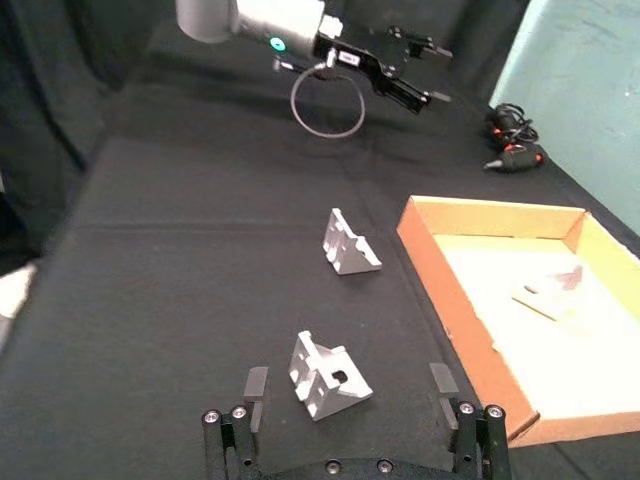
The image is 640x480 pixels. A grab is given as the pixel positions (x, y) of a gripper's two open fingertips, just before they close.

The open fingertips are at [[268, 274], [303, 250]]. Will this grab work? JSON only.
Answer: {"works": false, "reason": "misses"}

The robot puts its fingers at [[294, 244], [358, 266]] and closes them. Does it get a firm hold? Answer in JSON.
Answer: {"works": false, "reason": "slips"}

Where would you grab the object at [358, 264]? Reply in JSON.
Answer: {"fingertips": [[326, 222], [355, 285]]}

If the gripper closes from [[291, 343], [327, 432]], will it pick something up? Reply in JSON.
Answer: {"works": true}

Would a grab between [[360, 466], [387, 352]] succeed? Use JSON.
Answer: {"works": false, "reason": "misses"}

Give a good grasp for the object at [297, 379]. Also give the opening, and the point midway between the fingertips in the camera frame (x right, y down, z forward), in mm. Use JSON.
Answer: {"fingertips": [[306, 442], [343, 334]], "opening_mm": 73, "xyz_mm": [5, 81, 226]}

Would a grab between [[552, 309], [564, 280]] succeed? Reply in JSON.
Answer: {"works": true}

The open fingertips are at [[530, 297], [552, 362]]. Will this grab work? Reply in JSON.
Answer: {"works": false, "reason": "misses"}

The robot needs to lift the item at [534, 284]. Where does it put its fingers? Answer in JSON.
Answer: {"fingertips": [[542, 263], [571, 323]]}

